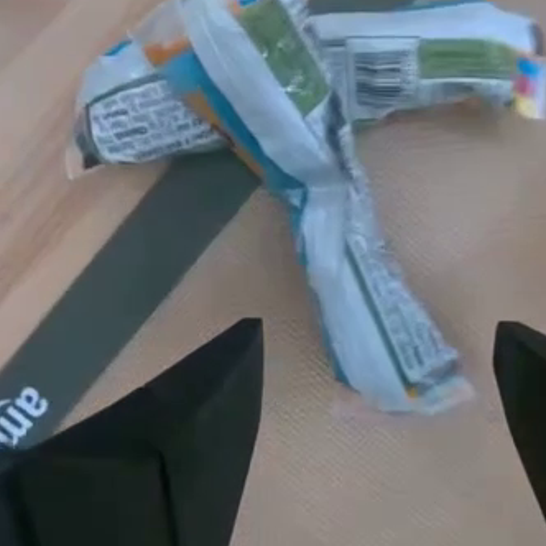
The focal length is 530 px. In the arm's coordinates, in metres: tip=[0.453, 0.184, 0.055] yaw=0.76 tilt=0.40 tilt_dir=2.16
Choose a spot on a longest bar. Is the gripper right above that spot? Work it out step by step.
Longest bar: at (362, 278)
Going straight down, the gripper lands at: (360, 340)
Gap right in the picture ≈ 0.000 m
Gap up in the picture ≈ 0.016 m
Picture right, in the arm's axes = (cos(yaw), sin(yaw)) = (cos(0.76), sin(0.76)) = (0.725, 0.689)
Picture up, in the arm's axes = (-sin(yaw), cos(yaw)) = (-0.689, 0.725)
Move = gap right × picture right + gap up × picture up = 0.000 × (0.725, 0.689) + 0.016 × (-0.689, 0.725) = (-0.011, 0.012) m
Goal = tip + move = (0.453, 0.184) + (-0.011, 0.012) = (0.442, 0.196) m
Length of the move = √((-0.011)² + 0.012²) = 0.016 m
Lined up (within 0.02 m)? 0.016 < 0.02, so yes
